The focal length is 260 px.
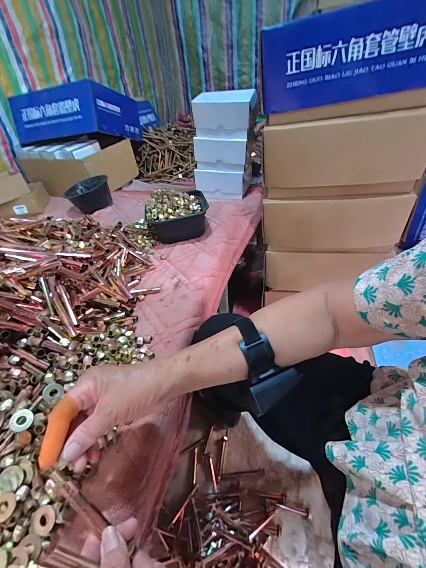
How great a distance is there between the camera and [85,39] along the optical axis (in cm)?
124.0

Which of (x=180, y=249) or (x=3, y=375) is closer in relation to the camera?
(x=3, y=375)

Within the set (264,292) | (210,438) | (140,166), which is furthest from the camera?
(140,166)

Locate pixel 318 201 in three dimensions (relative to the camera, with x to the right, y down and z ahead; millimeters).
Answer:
(287, -222, 709)

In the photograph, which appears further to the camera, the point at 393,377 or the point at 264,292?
the point at 264,292

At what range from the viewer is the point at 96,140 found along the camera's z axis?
982mm

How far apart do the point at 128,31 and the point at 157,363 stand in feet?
6.50

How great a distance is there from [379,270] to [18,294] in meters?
0.50

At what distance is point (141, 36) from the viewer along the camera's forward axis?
1582mm

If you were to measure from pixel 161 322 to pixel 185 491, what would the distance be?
0.50 metres

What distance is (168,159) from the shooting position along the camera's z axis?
1.14m

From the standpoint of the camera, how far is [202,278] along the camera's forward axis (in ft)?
1.89

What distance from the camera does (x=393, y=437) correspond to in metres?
0.29

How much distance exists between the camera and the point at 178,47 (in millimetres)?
1935

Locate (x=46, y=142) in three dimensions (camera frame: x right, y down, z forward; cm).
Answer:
(-64.1, -54.7, 101.0)

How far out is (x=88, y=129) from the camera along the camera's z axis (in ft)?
3.08

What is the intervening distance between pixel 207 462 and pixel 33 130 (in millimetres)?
1277

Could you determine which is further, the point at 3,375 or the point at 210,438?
the point at 210,438

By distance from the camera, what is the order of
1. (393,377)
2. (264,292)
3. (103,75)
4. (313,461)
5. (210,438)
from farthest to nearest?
(103,75) > (264,292) > (210,438) > (313,461) > (393,377)

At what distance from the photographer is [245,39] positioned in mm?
1928

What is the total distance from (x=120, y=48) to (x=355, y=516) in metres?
2.06

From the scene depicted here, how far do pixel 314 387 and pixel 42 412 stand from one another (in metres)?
0.38

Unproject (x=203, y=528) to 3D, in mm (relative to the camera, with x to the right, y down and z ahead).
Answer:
(-21, 554, 595)
